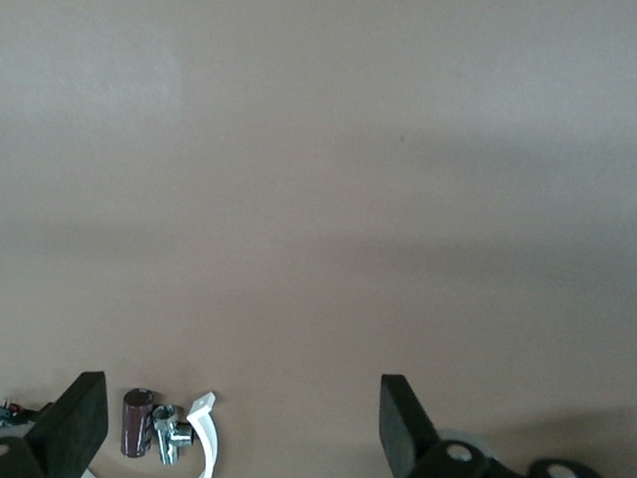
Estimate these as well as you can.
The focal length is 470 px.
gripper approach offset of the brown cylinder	27.4 centimetres.
